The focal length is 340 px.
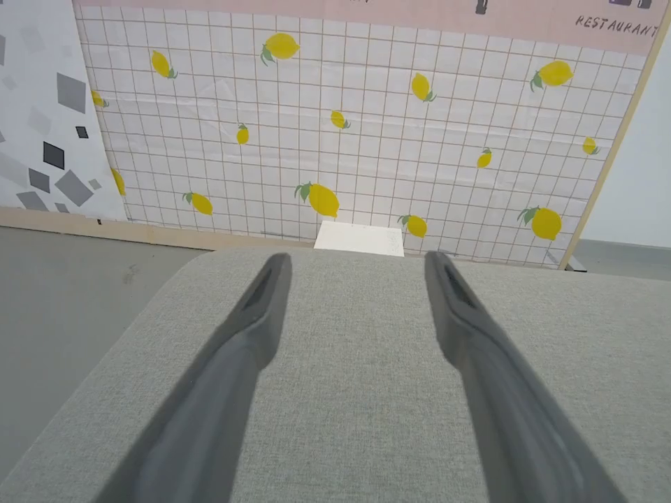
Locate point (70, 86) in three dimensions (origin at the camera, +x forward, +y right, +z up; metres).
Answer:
(0.789, -0.630, 0.393)

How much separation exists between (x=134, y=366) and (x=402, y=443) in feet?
0.70

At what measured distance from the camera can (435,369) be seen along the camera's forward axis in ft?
0.87

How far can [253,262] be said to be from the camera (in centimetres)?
39.9

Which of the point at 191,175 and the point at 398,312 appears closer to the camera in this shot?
the point at 398,312

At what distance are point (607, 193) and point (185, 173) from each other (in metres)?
1.20

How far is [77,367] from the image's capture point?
0.69 m

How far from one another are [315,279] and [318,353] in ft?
0.34

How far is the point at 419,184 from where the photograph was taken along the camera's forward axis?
84.0cm

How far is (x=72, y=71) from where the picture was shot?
0.77 m

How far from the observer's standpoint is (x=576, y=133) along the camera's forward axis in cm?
73.5

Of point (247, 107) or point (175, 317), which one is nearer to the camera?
point (175, 317)

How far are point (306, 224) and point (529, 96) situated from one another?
604 millimetres

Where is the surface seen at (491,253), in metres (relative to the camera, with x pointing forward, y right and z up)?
(0.915, 0.421, -0.006)

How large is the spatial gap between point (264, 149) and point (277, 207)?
0.15 metres

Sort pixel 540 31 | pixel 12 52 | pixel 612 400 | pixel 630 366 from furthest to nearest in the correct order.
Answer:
pixel 12 52
pixel 540 31
pixel 630 366
pixel 612 400

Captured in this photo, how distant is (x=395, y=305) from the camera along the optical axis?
328mm

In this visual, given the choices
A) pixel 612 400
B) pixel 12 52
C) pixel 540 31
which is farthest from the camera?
pixel 12 52

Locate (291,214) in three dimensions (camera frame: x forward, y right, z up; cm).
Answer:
(92.2, -11.8, 10.0)

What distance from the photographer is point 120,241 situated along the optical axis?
1.03 meters

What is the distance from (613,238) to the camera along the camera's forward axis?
3.437 ft

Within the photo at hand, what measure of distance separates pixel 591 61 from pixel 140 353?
0.92m

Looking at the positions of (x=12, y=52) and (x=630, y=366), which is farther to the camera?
(x=12, y=52)
